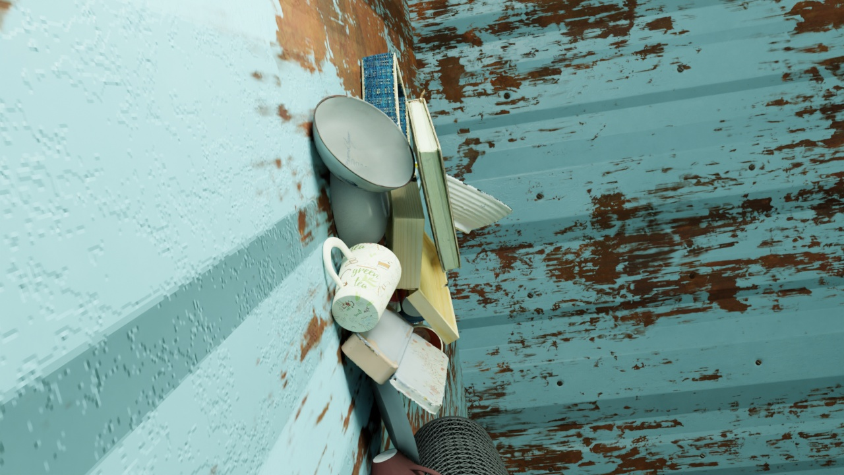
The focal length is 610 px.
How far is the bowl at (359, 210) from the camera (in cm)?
86.6
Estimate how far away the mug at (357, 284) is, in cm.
76.0
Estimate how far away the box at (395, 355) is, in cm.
84.9
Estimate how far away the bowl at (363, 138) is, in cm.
78.5
